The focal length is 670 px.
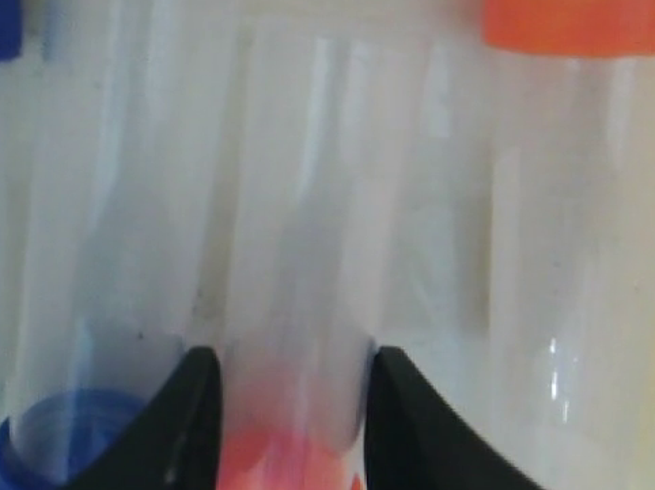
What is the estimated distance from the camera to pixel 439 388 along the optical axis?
0.460 ft

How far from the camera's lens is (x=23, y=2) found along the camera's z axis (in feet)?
0.335

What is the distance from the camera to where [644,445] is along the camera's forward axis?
5.93 inches

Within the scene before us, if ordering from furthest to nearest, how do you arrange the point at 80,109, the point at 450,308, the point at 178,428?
the point at 450,308 > the point at 80,109 > the point at 178,428

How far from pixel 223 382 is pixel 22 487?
0.124 feet

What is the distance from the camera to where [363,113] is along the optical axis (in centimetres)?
11.5

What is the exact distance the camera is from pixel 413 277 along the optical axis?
12.9cm

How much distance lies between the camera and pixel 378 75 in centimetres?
11.3

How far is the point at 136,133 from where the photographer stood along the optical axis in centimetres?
11.1

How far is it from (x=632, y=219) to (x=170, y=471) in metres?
0.093

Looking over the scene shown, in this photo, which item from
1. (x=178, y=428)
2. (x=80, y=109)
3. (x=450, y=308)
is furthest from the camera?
(x=450, y=308)

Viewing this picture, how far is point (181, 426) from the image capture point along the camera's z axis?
0.088m

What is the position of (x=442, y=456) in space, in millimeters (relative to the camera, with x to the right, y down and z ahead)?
(14, 26, 84)

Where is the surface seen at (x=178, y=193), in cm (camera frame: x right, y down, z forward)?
(-2.6, -0.9, 11.6)

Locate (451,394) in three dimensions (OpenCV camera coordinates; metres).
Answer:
(0.026, 0.031, 0.141)

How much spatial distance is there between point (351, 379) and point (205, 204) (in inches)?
1.74

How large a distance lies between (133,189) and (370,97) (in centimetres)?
4.4

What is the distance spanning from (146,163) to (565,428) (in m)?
0.100

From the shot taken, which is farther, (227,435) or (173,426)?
(227,435)

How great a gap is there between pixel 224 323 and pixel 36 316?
3.4 cm

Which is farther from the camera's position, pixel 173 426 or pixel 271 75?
pixel 271 75

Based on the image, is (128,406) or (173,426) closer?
(173,426)

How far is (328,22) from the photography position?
0.357 feet
